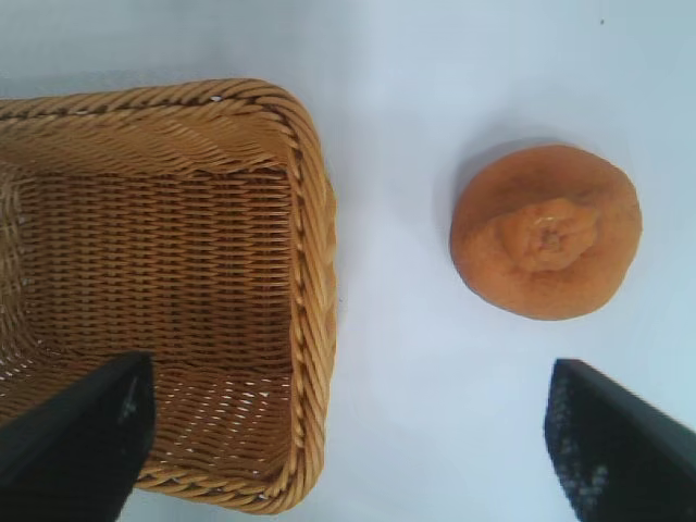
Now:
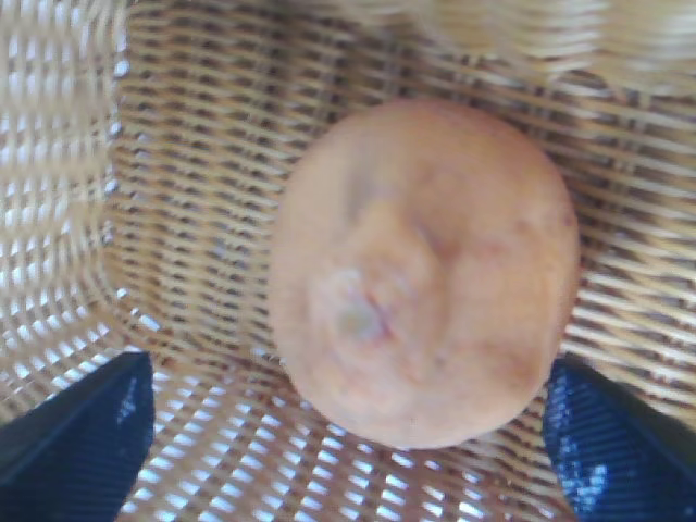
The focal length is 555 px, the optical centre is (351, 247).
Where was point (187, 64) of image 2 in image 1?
[50, 210]
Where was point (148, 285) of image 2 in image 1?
[52, 329]
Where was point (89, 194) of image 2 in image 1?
[13, 288]
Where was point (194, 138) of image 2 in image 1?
[59, 244]
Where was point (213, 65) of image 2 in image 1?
[62, 207]
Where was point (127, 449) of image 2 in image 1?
on the gripper
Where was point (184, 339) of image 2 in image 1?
[74, 353]
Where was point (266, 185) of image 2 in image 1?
[97, 256]
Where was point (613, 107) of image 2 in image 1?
[219, 181]
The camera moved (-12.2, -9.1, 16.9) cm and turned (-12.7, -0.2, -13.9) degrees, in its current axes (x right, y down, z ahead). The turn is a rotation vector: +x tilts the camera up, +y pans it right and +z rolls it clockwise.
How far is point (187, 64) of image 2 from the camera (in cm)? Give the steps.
Match in image 1: (50, 210)
Lens distortion: small
Without the rotation = (50, 210) rotated by (12.7, 0.2, 13.9) degrees = (70, 7)
Shift in x = 70 − 187 = -117 px
Pixels from centre = 70 − 351 = -281 px
Depth = (focal length × move right − pixels from centre × move ahead) / shift = (555 × (-12.2) − (-281) × 16.9) / (-117) = (-6771 − (-4748.9)) / (-117) = -2022.1 / (-117) = 17.3 cm
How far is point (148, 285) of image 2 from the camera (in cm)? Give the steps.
Match in image 1: (52, 329)
Lens distortion: small
Without the rotation = (52, 329) rotated by (12.7, 0.2, 13.9) degrees = (57, 132)
Shift in y = 132 − 285 = -153 px
Pixels from centre = 132 − 247 = -115 px
Depth = (focal length × move down − pixels from centre × move ahead) / shift = (555 × (-9.1) − (-115) × 16.9) / (-153) = (-5050.5 − (-1943.5)) / (-153) = -3107 / (-153) = 20.3 cm
